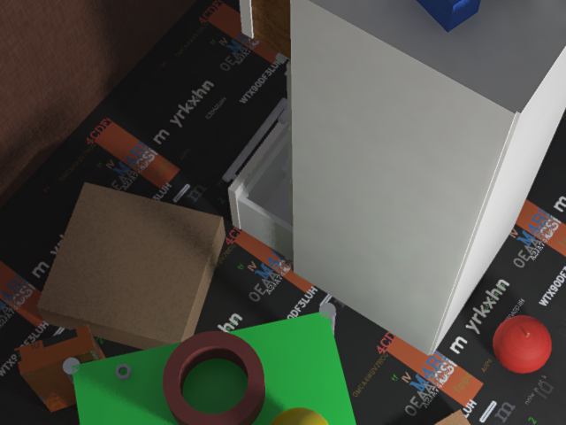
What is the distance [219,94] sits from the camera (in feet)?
5.57

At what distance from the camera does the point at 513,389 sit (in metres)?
1.51

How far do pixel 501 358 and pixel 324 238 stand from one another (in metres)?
0.29

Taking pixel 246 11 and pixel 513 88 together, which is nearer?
pixel 513 88

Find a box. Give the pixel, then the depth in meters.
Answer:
[132, 268], 1.514 meters

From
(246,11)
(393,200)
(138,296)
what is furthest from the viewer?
(138,296)

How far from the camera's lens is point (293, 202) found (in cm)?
136.5

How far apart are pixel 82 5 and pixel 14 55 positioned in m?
0.12

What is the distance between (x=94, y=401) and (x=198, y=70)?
624 mm

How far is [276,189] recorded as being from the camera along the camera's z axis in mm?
1623

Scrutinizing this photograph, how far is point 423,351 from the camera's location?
1.53m

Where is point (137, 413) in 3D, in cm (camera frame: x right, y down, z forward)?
(-16.3, 22.5, 126.3)

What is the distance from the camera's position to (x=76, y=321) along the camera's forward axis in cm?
150.3

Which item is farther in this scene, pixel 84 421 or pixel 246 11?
pixel 84 421

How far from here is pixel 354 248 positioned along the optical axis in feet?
4.49

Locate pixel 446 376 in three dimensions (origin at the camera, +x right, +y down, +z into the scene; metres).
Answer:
(0.219, 0.220, 1.517)

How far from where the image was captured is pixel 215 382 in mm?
1276

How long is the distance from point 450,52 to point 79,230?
2.445ft
